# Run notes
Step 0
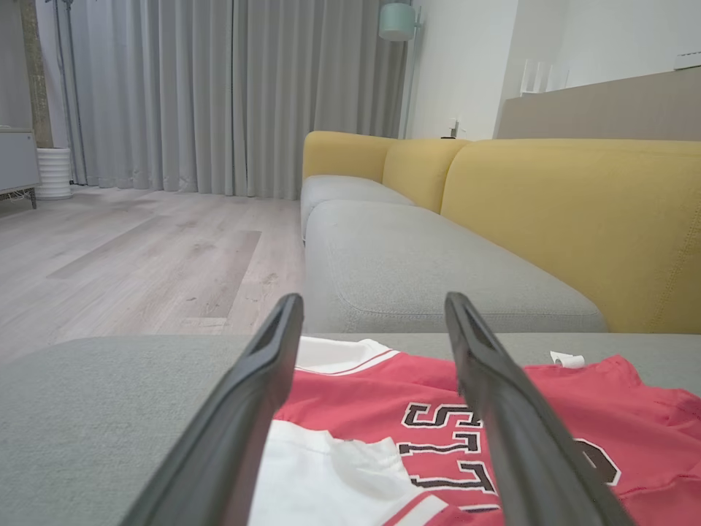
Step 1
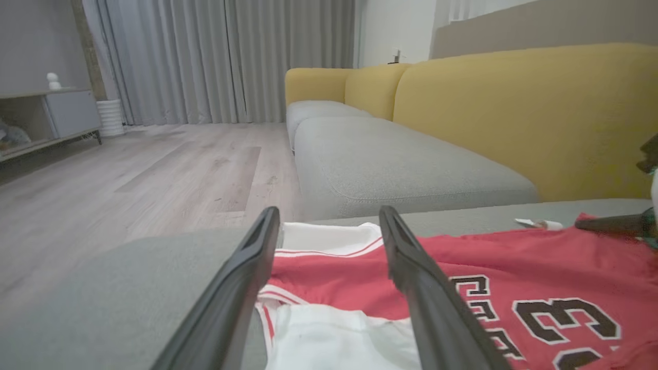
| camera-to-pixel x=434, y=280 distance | 0.2 feet |
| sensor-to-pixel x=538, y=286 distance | 0.7 feet |
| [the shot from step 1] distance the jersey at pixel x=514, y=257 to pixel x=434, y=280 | 0.8 feet |
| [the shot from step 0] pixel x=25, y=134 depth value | 7.1 feet |
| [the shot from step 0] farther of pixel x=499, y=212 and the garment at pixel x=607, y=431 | Pixel x=499, y=212 |
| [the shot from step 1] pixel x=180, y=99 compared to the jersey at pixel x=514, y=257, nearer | The jersey at pixel x=514, y=257 |
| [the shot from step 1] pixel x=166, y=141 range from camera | 7.7 feet |
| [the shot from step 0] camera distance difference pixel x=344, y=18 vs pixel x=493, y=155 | 6.4 feet |
